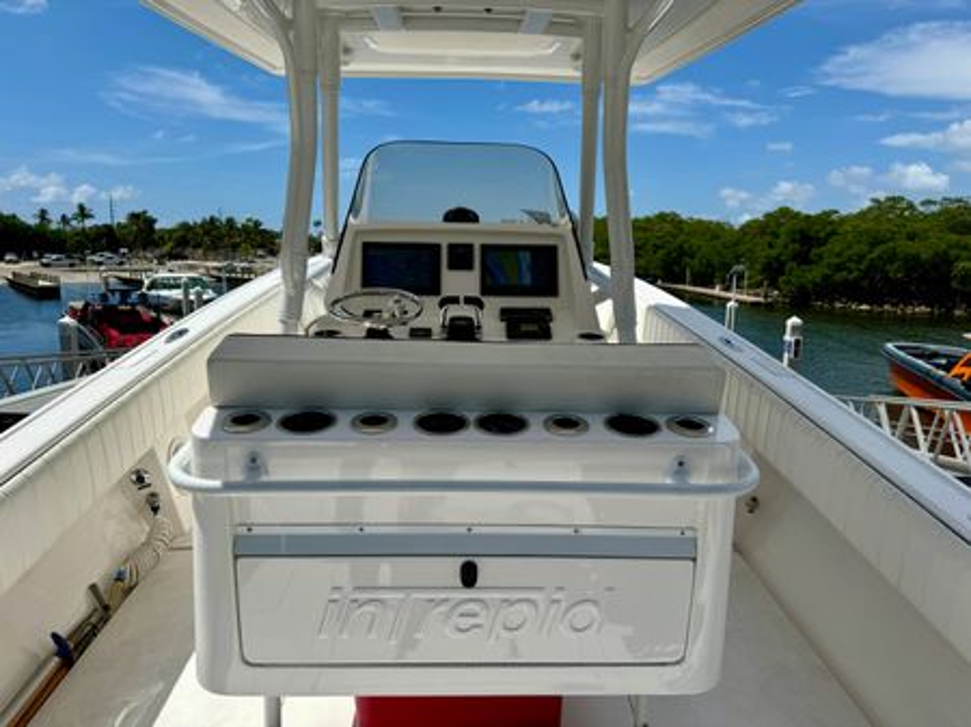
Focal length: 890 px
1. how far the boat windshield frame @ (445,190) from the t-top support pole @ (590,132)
0.83 m
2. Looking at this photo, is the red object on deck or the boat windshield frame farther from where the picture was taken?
the boat windshield frame
